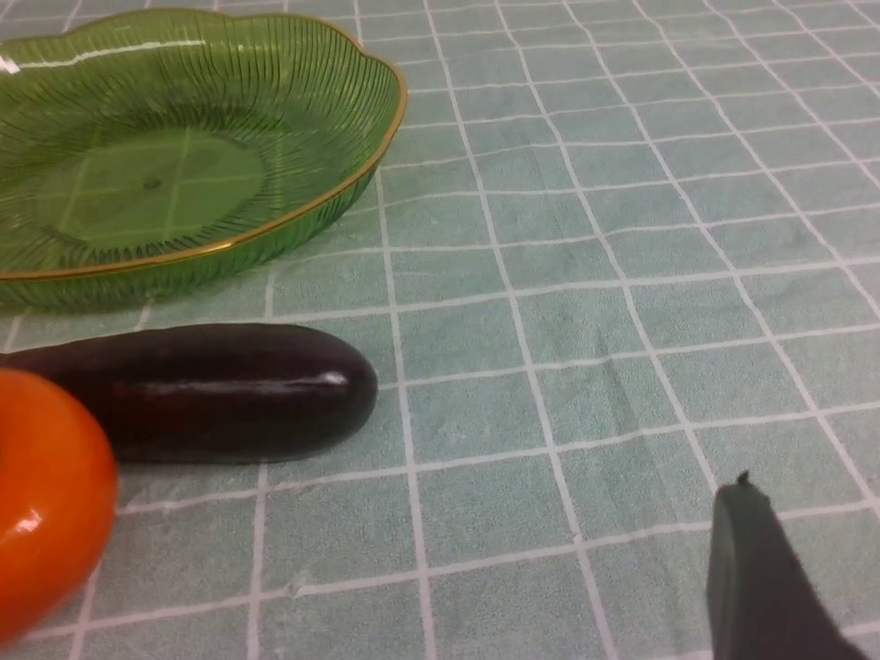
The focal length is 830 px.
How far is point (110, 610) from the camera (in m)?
0.240
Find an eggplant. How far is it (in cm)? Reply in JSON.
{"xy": [201, 390], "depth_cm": 25.8}
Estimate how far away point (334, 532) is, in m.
0.260
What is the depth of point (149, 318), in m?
0.331
